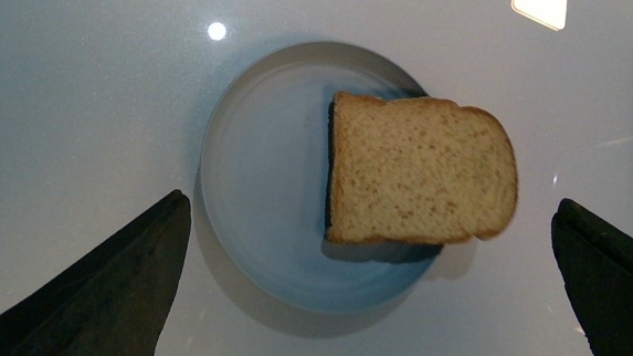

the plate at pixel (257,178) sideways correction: left by 5.9 cm
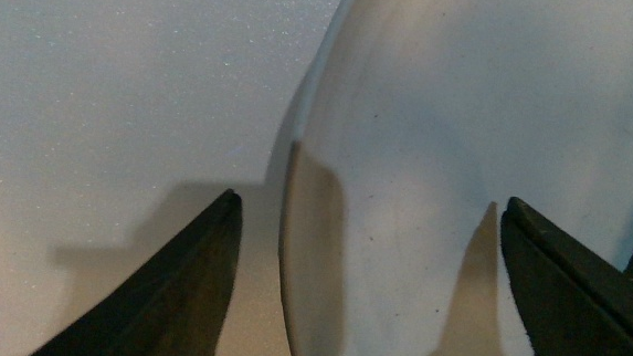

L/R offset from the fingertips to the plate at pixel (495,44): right by 3.1 cm
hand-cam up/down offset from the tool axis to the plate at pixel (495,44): up by 3.2 cm
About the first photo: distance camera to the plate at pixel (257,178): 31.7 cm
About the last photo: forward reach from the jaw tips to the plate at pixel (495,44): 2.1 cm
